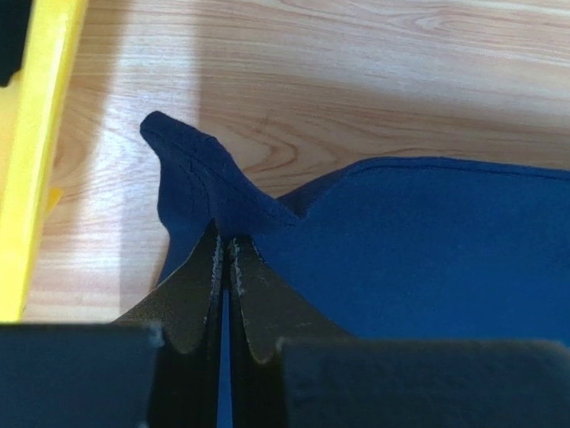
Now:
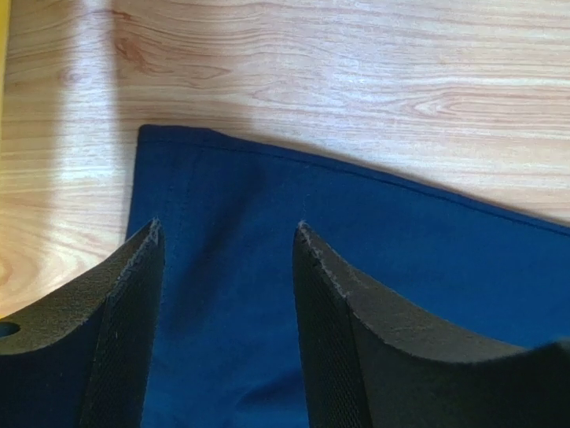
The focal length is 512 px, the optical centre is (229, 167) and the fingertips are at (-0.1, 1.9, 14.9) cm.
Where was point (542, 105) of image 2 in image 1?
[522, 28]
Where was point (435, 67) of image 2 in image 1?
out of view
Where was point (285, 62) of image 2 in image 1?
out of view
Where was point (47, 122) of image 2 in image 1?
[114, 11]
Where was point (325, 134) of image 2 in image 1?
[340, 40]
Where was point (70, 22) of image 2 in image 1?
out of view
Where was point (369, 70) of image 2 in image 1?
out of view
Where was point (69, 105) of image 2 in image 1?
out of view
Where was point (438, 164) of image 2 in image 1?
[436, 77]
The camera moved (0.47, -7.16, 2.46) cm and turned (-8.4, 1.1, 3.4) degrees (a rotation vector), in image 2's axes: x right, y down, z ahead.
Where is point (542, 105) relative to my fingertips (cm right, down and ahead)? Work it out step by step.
Same point in image 1: (522, 28)
Lens distortion: small
Corrected for the turn = (522, 28) rotated by (8.4, -1.1, -3.4) degrees = (513, -73)
Shift in y = -73 − 105 = -178 px
Pixels from centre = -73 − 167 = -240 px
Depth = (focal length × move down − pixels from centre × move ahead) / shift = (512 × (-7.16) − (-240) × 2.46) / (-178) = (-3665.92 − (-590.4)) / (-178) = -3075.52 / (-178) = 17.3 cm
Right of the camera = (x − centre x) × depth / focal length = (542 − 229) × 17.3 / 512 = 10.6 cm
Down from the camera = (y − centre y) × depth / focal length = (105 − 167) × 17.3 / 512 = -2.1 cm
Offset = (right, down, depth) − fingertips = (10.6, -2.1, 17.3) − (-0.1, 1.9, 14.9) = (10.7, -4.0, 2.4) cm
Between the fingers? no
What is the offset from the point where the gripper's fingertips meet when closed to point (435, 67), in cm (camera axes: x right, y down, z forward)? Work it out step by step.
Same point in image 1: out of view, so can't triangulate
Depth by eye ≈ 16.4 cm
Right of the camera = (x − centre x) × depth / focal length = (435 − 229) × 16.4 / 512 = 6.6 cm
Down from the camera = (y − centre y) × depth / focal length = (67 − 167) × 16.4 / 512 = -3.2 cm
Offset = (right, down, depth) − fingertips = (6.6, -3.2, 16.4) − (-0.1, 1.9, 14.9) = (6.7, -5.1, 1.5) cm
Between the fingers? no
